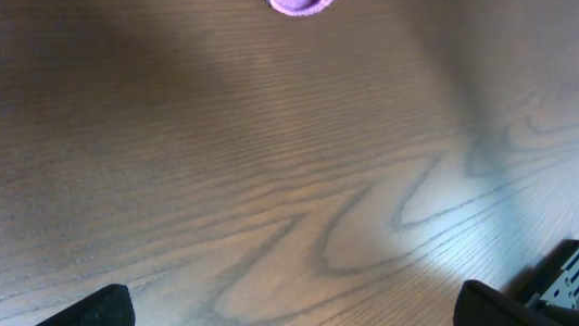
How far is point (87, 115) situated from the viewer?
20.6 cm

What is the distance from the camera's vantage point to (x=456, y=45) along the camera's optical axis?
0.42m

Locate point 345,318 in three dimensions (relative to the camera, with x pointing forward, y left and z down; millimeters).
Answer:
(291, -47, 131)

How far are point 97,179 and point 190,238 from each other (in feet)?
0.22

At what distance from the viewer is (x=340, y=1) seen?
0.33m

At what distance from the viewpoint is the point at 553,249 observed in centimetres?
50.7

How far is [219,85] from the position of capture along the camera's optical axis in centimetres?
25.4

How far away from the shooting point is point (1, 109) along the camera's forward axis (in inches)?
7.26

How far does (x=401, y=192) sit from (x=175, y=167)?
217 mm

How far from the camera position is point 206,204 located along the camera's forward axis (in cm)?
23.8

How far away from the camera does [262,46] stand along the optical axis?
0.28 meters

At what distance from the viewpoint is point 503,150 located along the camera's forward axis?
1.496 ft

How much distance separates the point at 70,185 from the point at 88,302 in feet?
0.47

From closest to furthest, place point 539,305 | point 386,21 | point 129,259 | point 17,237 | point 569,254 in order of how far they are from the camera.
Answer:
point 17,237 < point 129,259 < point 386,21 < point 539,305 < point 569,254

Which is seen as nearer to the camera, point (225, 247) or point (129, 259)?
point (129, 259)

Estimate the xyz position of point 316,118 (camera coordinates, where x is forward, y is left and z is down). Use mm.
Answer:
(297, -23, -37)

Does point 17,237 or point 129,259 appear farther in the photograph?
point 129,259

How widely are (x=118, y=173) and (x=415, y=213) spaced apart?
0.891ft

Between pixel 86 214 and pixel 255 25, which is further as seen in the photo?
pixel 255 25

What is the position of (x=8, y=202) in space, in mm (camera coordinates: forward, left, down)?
(181, 147, 21)

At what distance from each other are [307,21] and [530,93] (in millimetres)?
395

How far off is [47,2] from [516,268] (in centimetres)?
54.3

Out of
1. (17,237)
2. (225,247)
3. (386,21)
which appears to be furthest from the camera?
(386,21)
